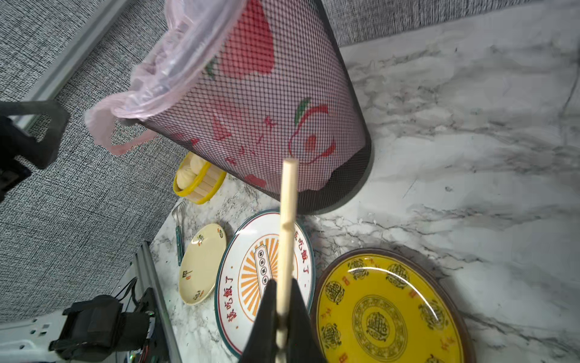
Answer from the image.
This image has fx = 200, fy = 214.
<question>Distance of the spot at pixel (448, 96) from the lens (cm)? Roughly is fine.</question>
<answer>29 centimeters</answer>
<question>Estimate the real-world distance between the spot at pixel (259, 127) and the spot at pixel (339, 149). Measure in cm. Roughly is fine.</question>
<answer>11 centimeters</answer>
<question>From where this photo was taken, how far away is the spot at pixel (339, 149) (cm)? Roughly is fine.</question>
<answer>24 centimeters</answer>
<question>How far is the spot at pixel (171, 122) from me, looking through this camera (cm)? Roughly is fine.</question>
<answer>17 centimeters</answer>
<question>Please estimate how far the spot at pixel (314, 28) lies from the spot at pixel (448, 96). Measure in cm. Roughly is fine.</question>
<answer>24 centimeters</answer>
<question>Report the point-to-point distance between the spot at pixel (209, 136) and the spot at pixel (284, 259). Measure in cm. Roughly is fine.</question>
<answer>14 centimeters</answer>
<question>From the camera's viewpoint, is the spot at pixel (314, 28) closer in than the spot at pixel (284, 259)? True or false?</question>
<answer>false</answer>
<question>What distance is the spot at pixel (259, 127) from the camera at (cm)? Roughly is fine.</question>
<answer>19 centimeters</answer>
